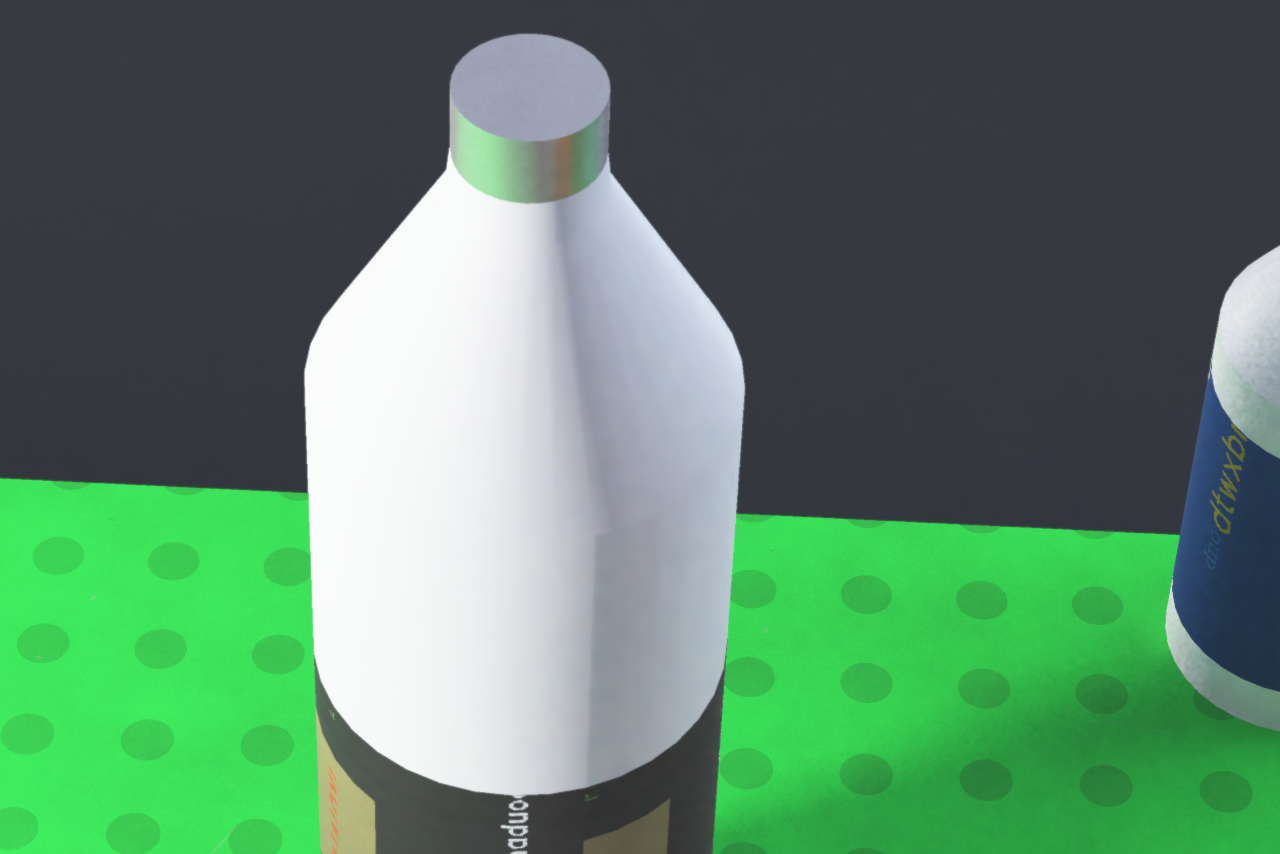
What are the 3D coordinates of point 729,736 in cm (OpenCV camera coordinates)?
(2.3, 7.9, 111.3)

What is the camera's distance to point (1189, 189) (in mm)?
2297

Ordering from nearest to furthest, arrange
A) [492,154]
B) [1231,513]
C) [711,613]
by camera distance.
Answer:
[492,154]
[711,613]
[1231,513]

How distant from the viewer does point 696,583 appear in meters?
0.879

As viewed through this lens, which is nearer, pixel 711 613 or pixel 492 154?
pixel 492 154

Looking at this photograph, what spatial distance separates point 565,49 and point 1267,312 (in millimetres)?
281

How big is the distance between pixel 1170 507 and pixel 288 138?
0.511m

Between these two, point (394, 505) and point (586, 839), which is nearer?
point (394, 505)

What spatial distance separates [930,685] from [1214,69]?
128.5 cm

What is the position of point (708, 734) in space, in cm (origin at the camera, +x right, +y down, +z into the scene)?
(1.5, 6.5, 92.7)

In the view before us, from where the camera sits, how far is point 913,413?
7.144 ft

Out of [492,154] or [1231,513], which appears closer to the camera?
[492,154]

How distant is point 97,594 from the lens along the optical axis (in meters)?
1.139

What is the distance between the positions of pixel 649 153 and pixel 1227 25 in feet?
1.102

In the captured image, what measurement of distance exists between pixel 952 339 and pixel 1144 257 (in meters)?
0.120

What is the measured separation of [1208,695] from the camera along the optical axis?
3.692 feet

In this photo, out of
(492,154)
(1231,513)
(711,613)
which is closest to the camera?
(492,154)

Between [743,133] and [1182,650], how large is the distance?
1.210 metres

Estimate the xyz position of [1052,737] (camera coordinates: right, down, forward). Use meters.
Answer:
(0.105, 0.079, 1.116)

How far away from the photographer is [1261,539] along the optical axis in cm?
107.6

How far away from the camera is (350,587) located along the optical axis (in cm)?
87.7

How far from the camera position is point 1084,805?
110.1cm

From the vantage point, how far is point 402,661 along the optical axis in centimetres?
87.9
